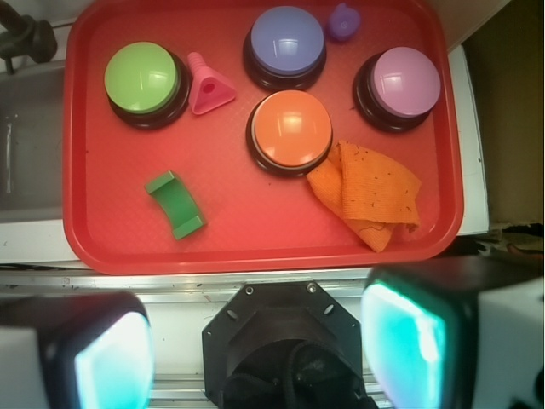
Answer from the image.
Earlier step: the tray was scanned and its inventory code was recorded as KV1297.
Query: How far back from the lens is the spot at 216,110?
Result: 0.291 metres
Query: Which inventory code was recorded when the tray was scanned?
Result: The recorded inventory code was KV1297.
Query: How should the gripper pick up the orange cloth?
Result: It should pinch a raised fold of the fabric and lift it gently.
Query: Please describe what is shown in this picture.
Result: The picture shows a red tray holding four round buttons with black bases, a folded orange cloth, a green curved block and small pink and purple objects, with a gripper at the lower edge.
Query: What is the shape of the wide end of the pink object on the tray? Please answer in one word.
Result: Triangular
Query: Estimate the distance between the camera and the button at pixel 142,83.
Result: 0.258 metres
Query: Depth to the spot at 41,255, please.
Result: 0.291 metres
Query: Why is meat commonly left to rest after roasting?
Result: Resting allows the juices to settle, so that less liquid is lost when the meat is carved.
